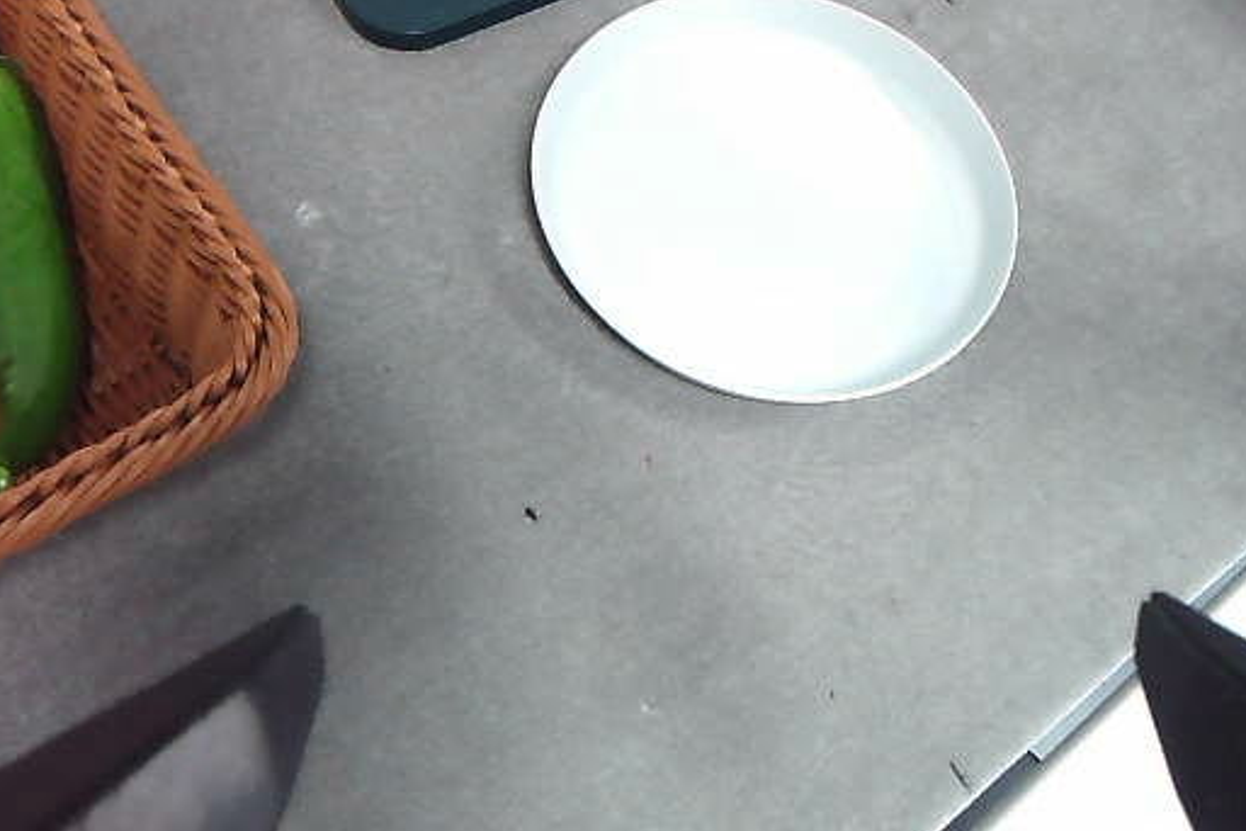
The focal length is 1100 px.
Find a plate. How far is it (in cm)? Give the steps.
Pixel: (773, 193)
Endpoints: (535, 195), (1014, 195)
Size in the image = 1014 - 535 = 479 px
True size ~ 18.5 cm
Distance = focal length * true size / size in the image = 1100 * 18.5 / 479 = 42.5 cm
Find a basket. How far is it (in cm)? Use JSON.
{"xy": [195, 338], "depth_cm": 33.3}
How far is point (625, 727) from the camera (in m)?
0.338
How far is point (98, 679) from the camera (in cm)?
31.7
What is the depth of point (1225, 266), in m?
0.461
